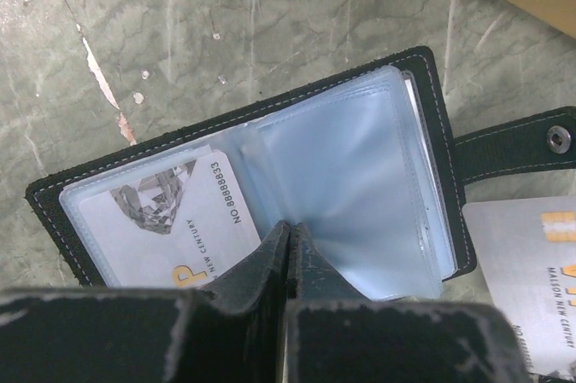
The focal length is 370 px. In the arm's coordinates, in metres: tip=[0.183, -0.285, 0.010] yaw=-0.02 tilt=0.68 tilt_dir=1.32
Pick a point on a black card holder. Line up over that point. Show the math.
Black card holder: at (543, 142)
Spot straight below the gripper: (289, 224)
Gap right in the picture ~ 0.084 m
Gap up in the picture ~ 0.038 m
Picture right, in the arm's axes = (cos(yaw), sin(yaw)) = (cos(-0.02), sin(-0.02)) = (1.000, -0.020)
Picture up, in the arm's axes = (-sin(yaw), cos(yaw)) = (0.020, 1.000)
Move = gap right * picture right + gap up * picture up = 0.084 * (1.000, -0.020) + 0.038 * (0.020, 1.000) = (0.085, 0.036) m
Goal = tip + move = (0.183, -0.285) + (0.085, 0.036) = (0.268, -0.249) m
Length of the move = sqrt(0.085**2 + 0.036**2) = 0.092 m
Lined up already (within 0.02 m)? 0.092 >= 0.02, so no
